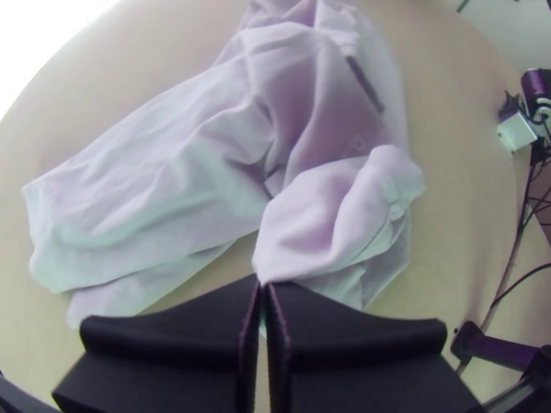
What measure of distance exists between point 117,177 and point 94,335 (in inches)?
8.39

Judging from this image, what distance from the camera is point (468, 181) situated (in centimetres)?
27.5

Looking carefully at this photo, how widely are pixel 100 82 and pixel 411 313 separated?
1.513 ft

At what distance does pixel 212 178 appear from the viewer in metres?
0.21

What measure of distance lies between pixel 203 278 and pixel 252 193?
3.55 inches

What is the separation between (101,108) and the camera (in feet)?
0.83

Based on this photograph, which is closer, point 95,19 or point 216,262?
point 216,262

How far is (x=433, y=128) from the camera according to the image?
0.28m

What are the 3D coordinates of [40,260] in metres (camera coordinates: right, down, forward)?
(-0.233, 0.053, 0.181)

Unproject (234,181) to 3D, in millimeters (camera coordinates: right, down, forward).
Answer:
(-33, -20, 210)

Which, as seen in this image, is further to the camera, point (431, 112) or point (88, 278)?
point (431, 112)

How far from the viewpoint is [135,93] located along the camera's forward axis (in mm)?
260

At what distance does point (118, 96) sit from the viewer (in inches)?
10.14

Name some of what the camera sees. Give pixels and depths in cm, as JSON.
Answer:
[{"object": "t-shirt", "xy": [142, 198], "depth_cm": 19.9}]

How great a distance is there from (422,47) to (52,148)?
0.55 meters

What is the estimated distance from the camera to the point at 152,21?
0.940 feet

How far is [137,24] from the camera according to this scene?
284mm
